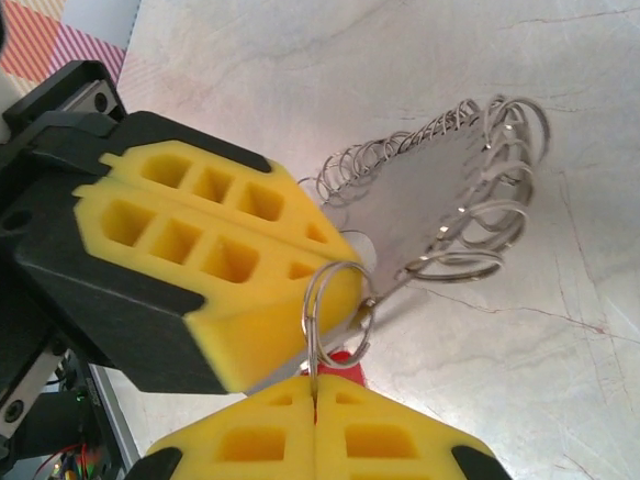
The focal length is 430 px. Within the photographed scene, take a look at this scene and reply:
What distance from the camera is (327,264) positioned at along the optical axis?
9.7 cm

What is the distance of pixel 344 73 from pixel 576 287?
0.568ft

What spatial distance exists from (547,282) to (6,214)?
169mm

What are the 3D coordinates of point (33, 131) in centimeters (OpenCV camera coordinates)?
(-7.3, -2.8, 10.7)

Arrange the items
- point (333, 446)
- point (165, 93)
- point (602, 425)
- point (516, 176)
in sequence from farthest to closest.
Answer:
point (165, 93)
point (516, 176)
point (602, 425)
point (333, 446)

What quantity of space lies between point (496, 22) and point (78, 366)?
532 mm

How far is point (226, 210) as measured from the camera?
9.9 centimetres

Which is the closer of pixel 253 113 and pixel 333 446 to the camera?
pixel 333 446

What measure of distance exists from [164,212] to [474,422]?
0.146 metres

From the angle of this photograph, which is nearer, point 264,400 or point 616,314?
point 264,400

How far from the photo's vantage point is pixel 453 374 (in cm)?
18.1

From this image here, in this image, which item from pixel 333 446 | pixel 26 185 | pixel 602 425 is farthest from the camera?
pixel 602 425

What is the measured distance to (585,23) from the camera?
0.541ft

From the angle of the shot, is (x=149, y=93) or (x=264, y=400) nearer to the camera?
(x=264, y=400)

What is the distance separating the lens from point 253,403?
0.255 feet

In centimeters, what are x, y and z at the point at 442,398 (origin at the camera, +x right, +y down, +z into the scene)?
(5.2, 6.7, 18.3)

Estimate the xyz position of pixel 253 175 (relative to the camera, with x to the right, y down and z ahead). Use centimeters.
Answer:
(-1.7, -1.6, 10.7)

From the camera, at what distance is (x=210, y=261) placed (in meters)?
0.092

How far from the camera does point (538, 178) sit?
16.9 cm

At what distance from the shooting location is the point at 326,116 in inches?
10.34

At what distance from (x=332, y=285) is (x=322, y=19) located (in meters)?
0.240

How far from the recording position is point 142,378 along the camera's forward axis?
0.356ft

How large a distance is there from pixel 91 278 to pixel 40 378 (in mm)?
57
